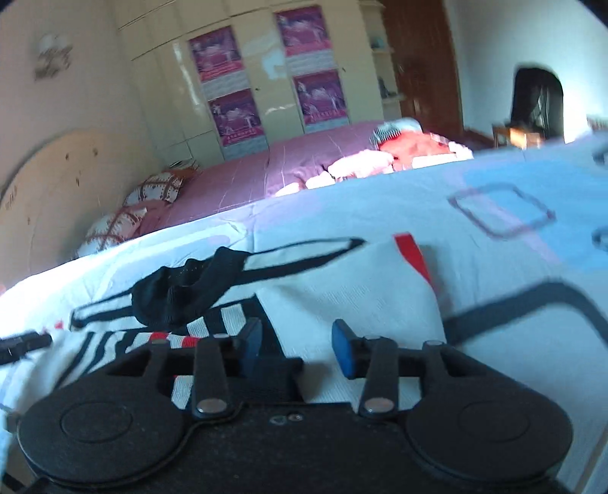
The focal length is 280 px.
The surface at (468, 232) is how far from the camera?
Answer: ~0.25 m
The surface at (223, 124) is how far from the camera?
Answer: ~2.22 m
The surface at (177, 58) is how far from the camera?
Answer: ~1.79 m
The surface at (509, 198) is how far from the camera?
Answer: ~0.28 m
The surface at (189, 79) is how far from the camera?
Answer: ~1.93 m
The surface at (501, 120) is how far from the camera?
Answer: ~2.12 m
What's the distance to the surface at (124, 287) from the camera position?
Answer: ~0.34 m
